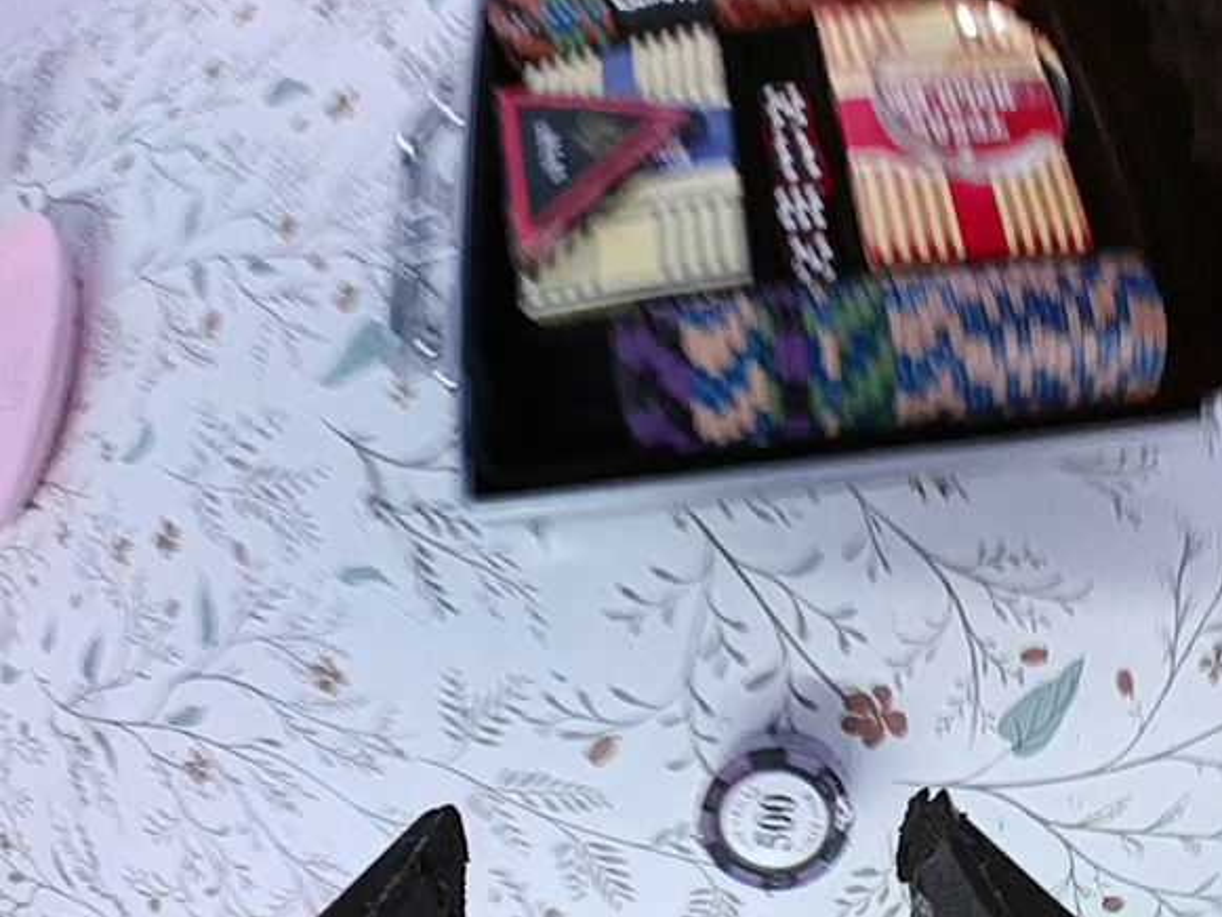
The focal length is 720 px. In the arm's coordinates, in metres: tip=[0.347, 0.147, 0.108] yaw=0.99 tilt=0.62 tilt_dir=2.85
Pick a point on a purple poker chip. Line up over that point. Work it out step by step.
Purple poker chip: at (772, 827)
Going straight down, the gripper lands at: (758, 716)
Offset right in the image ≈ 0.006 m
Offset up in the image ≈ -0.025 m
Image right, in the arm's axes = (cos(yaw), sin(yaw)) = (cos(0.99), sin(0.99)) = (0.549, 0.836)
Image up, in the arm's axes = (-sin(yaw), cos(yaw)) = (-0.836, 0.549)
Move = offset right * image right + offset up * image up = 0.006 * (0.549, 0.836) + (-0.025) * (-0.836, 0.549) = (0.024, -0.009) m
Target = tip + move = (0.347, 0.147) + (0.024, -0.009) = (0.371, 0.138) m
Length of the move = sqrt(0.024^2 + (-0.009)^2) = 0.026 m
Lined up before moving (within 0.02 m)? 0.026 >= 0.02, so no
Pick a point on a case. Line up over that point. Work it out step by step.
Case: at (1208, 123)
Going straight down, the gripper lands at: (758, 716)
Offset right in the image ≈ 0.134 m
Offset up in the image ≈ 0.145 m
Image right, in the arm's axes = (cos(yaw), sin(yaw)) = (cos(0.99), sin(0.99)) = (0.549, 0.836)
Image up, in the arm's axes = (-sin(yaw), cos(yaw)) = (-0.836, 0.549)
Move = offset right * image right + offset up * image up = 0.134 * (0.549, 0.836) + 0.145 * (-0.836, 0.549) = (-0.048, 0.192) m
Target = tip + move = (0.347, 0.147) + (-0.048, 0.192) = (0.299, 0.339) m
Length of the move = sqrt((-0.048)^2 + 0.192^2) = 0.198 m
Lined up before moving (within 0.02 m)? 0.198 >= 0.02, so no
